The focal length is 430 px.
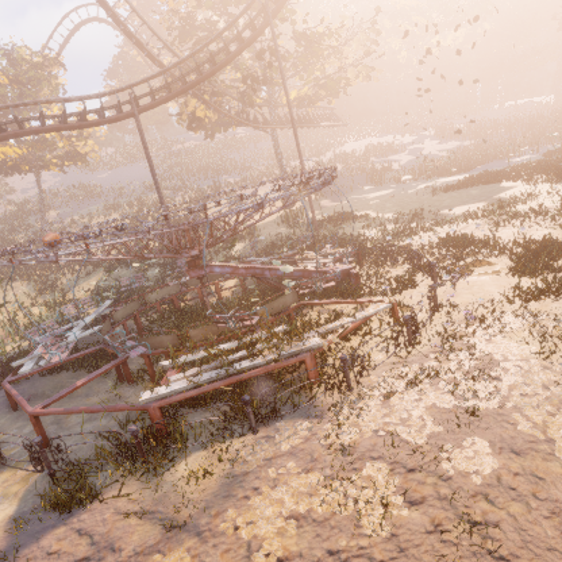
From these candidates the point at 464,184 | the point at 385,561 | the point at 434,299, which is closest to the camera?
the point at 385,561

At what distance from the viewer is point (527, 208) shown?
17589 millimetres

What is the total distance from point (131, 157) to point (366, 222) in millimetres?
56563

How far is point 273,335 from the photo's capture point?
32.2ft

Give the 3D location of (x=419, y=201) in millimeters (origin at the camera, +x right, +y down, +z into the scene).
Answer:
(8256, -4738, 25630)

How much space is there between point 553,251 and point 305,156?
43144 mm

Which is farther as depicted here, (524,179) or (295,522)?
(524,179)

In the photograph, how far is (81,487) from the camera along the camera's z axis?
7.25m

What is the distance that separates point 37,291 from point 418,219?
24.5 m

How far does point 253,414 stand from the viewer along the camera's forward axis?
8.06 metres

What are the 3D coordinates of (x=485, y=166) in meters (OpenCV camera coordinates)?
(16.31, -9.13, 34.20)

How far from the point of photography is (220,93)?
2927 cm

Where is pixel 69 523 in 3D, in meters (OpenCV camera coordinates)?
(-3.20, 3.67, 6.61)

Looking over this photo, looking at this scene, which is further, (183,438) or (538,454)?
(183,438)

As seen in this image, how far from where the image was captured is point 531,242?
44.9ft

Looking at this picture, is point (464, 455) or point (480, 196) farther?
point (480, 196)

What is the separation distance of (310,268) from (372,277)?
2.22m

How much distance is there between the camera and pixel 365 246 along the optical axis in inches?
716

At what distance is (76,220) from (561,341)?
148ft

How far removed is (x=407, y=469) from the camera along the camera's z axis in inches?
236

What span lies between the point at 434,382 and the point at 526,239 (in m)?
9.83

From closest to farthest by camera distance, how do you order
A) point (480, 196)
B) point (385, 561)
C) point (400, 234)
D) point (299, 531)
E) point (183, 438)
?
point (385, 561) → point (299, 531) → point (183, 438) → point (400, 234) → point (480, 196)

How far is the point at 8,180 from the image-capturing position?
6462 centimetres
